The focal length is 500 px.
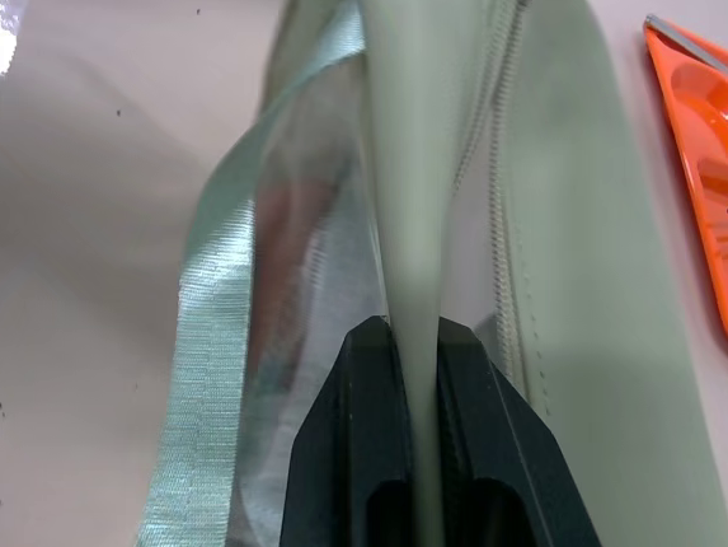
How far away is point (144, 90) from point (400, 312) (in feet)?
0.80

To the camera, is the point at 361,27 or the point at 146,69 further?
the point at 146,69

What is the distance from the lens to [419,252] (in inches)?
3.08

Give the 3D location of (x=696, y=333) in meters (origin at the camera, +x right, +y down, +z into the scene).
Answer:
(0.221, 0.040, 0.334)

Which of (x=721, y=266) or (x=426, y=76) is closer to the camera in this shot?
(x=426, y=76)

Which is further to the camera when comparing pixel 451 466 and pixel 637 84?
pixel 637 84

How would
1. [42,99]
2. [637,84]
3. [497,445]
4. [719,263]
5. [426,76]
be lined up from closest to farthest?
[497,445]
[426,76]
[42,99]
[719,263]
[637,84]

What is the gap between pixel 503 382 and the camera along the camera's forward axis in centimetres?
7.2

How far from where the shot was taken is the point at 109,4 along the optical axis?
0.911 ft

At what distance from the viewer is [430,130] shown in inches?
3.34

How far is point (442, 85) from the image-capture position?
3.51 inches

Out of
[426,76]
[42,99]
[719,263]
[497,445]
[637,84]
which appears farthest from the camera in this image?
[637,84]

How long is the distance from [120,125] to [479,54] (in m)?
0.21

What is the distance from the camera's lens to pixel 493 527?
2.40 inches

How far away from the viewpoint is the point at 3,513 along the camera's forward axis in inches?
6.56

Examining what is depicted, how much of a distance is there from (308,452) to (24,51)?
280mm

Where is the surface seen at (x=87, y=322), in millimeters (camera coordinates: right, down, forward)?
(-114, 20, 202)

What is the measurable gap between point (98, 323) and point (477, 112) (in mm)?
176

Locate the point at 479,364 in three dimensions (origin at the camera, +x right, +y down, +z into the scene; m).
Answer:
(0.017, 0.013, 0.073)

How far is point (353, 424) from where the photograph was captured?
0.06 meters

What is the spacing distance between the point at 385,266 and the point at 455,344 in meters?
0.02

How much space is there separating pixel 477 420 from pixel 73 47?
289mm

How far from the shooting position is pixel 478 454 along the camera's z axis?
0.201 ft
